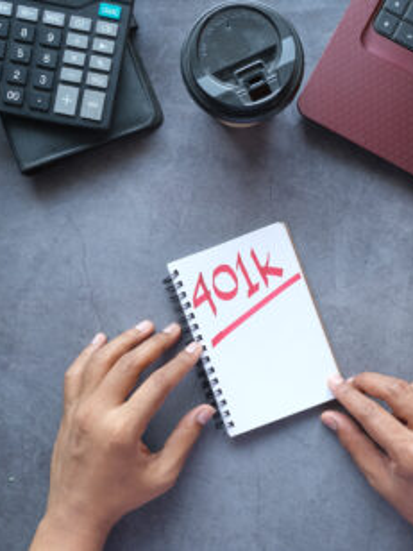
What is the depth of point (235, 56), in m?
0.590
